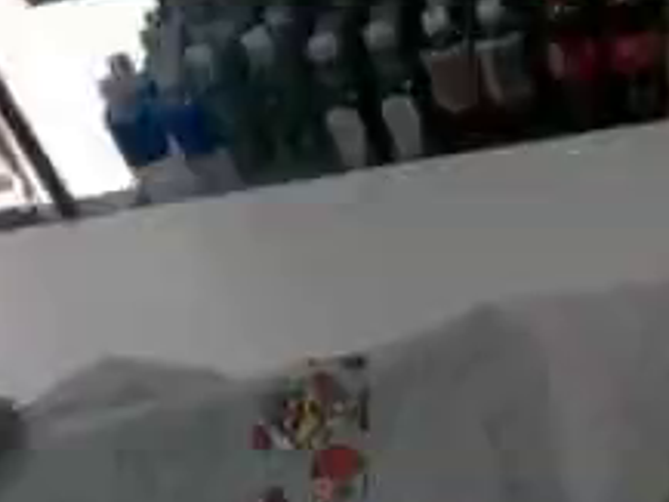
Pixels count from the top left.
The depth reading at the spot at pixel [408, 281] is 39.4 cm.
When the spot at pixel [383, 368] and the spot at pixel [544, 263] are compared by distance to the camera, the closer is the spot at pixel [383, 368].
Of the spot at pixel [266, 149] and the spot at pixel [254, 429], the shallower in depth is the spot at pixel [254, 429].
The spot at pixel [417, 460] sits 27.7 cm from the camera.
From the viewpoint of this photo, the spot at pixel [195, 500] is 30.8 cm away.
